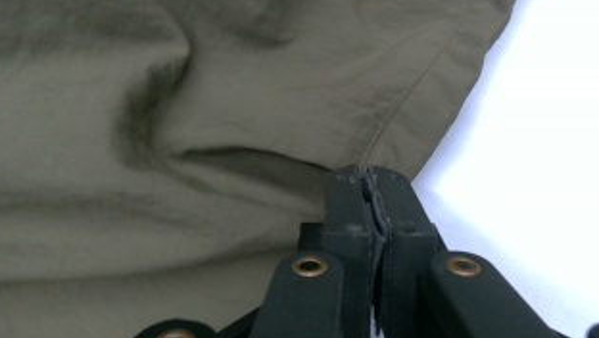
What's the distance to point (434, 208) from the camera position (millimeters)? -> 132 mm
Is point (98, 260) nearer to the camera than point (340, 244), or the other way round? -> Point (340, 244)
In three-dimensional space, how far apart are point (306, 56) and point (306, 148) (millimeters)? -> 35 mm
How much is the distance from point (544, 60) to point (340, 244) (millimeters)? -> 126 mm
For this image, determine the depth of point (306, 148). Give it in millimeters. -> 129 mm
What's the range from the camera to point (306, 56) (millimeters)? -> 143 mm
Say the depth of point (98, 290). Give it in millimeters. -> 122 mm
